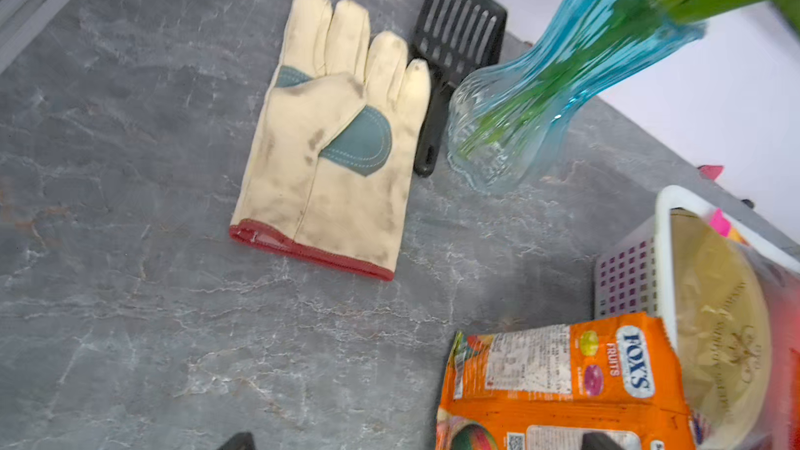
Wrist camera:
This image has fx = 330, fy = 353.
Where should a text box go to avoid covering the orange bag near (566, 421), right or left?
1) right
2) left
2) left
In a list sorted by decreasing x-coordinate, would an object exactly at the image centre come after or before the orange bag near (566, 421)?
1) before
2) after
2) after
